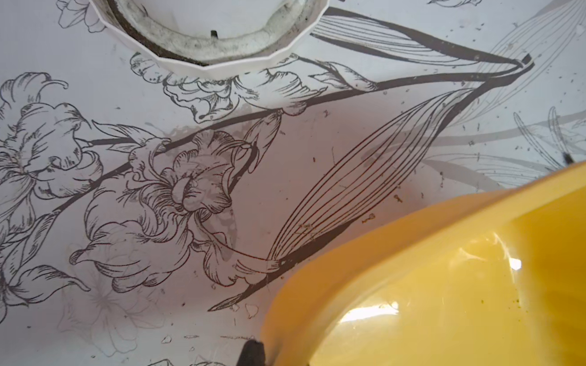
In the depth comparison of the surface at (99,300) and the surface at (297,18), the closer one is the surface at (99,300).
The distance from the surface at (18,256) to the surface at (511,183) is 30.4 cm.
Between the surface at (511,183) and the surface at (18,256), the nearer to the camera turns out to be the surface at (18,256).
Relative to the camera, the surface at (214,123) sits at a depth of 18.8 cm.
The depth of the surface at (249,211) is 18.0 cm.
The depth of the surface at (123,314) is 15.9 cm.
